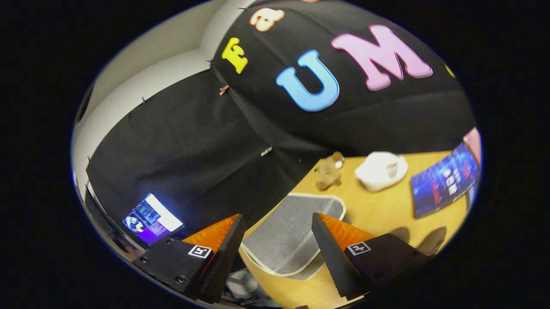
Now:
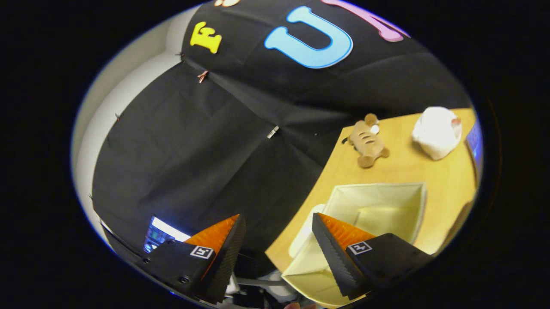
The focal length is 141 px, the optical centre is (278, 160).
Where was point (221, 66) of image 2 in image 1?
[240, 87]
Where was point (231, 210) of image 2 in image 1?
[217, 205]
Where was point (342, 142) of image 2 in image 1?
[314, 170]
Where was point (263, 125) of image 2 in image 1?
[260, 144]
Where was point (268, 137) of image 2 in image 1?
[261, 154]
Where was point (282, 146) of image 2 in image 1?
[271, 164]
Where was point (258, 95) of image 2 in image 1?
[263, 119]
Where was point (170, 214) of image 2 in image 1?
[165, 195]
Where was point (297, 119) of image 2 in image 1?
[287, 144]
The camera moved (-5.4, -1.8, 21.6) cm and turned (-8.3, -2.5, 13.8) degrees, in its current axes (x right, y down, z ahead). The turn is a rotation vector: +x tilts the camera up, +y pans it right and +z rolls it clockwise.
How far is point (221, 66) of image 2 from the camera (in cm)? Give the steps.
In image 1: (240, 87)
Lens distortion: too large to triangulate
Estimated depth ≈ 67.9 cm
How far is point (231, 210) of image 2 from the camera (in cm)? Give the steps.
In image 1: (217, 205)
Lens distortion: too large to triangulate
Estimated depth ≈ 81.7 cm
